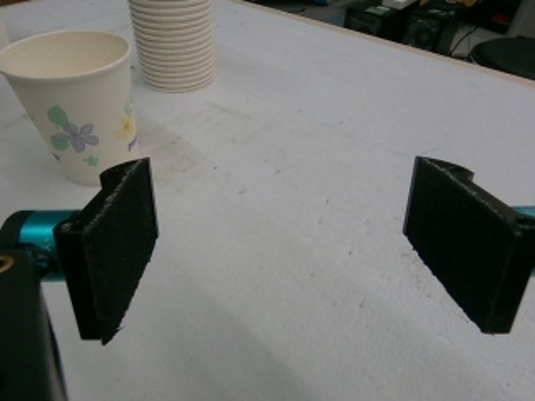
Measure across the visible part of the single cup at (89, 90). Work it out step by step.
Actual size ≈ 6.6 cm
Edge pixels: (35, 126), (129, 65)
Size in the image = √((129 - 35)² + (126 - 65)²) = 112 px
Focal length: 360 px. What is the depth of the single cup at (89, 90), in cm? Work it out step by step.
Depth = focal length × actual size / size in the image = 360 × 6.6 / 112 = 21.2 cm
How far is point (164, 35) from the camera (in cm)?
30.7
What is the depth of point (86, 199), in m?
0.233
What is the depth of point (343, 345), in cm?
16.6
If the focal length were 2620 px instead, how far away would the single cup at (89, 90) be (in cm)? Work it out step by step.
Depth = focal length × actual size / size in the image = 2620 × 6.6 / 112 = 154.4 cm
